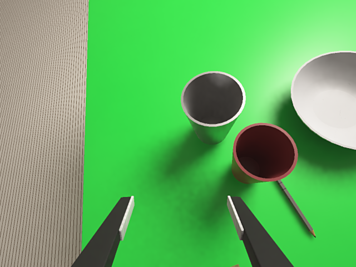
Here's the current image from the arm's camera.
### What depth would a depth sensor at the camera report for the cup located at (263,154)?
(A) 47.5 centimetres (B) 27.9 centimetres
B

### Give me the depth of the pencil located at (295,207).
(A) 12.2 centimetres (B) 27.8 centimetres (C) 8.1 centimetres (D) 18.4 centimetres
B

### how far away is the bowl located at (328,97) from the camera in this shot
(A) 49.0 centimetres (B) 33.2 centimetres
B

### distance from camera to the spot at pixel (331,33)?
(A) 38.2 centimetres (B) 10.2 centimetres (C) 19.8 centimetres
A

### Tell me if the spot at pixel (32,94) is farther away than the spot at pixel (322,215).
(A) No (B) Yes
B

